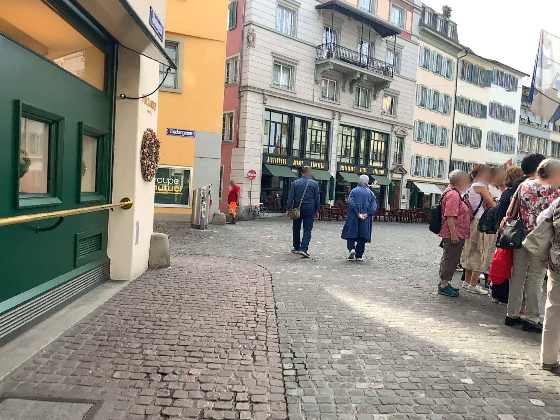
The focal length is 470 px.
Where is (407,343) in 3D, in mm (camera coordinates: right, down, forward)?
(1120, 1135, 3973)

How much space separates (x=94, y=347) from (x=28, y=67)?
2.20 meters

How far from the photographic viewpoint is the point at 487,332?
4.29m

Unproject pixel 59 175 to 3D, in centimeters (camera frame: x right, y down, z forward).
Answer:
(-195, -32, 420)

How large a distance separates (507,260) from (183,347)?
10.4 ft

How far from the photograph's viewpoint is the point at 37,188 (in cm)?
414

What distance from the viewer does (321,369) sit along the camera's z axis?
340cm

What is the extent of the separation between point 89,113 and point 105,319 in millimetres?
2116

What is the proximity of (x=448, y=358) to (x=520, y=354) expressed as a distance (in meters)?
0.64

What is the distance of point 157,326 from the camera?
13.7ft

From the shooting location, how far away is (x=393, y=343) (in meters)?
3.97

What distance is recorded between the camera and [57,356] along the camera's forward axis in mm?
3320

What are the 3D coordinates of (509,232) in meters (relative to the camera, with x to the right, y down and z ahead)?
(2.25, 0.21, 4.48)

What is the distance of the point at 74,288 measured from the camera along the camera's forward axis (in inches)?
178

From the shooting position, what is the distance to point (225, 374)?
326 centimetres

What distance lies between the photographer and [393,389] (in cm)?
307

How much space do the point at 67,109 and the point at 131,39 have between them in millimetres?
890

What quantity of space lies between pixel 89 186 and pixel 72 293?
1134mm
